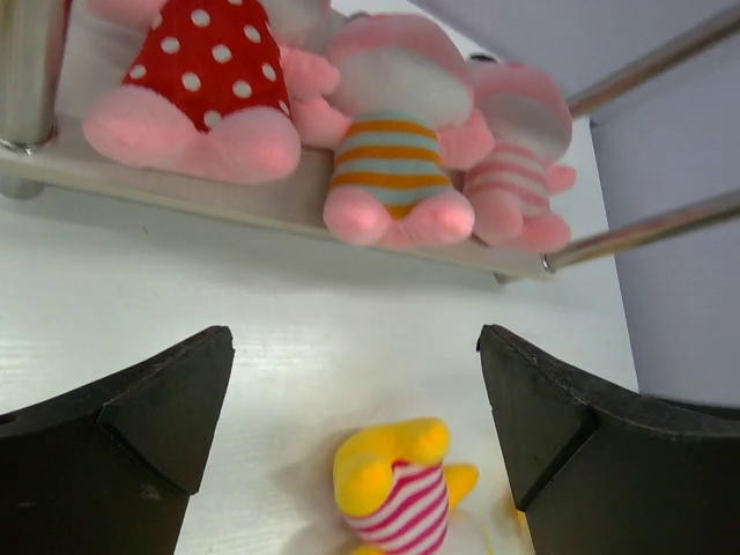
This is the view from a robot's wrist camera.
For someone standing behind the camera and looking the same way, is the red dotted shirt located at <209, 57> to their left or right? Left.
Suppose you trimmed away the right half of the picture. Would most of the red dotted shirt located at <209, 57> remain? Yes.
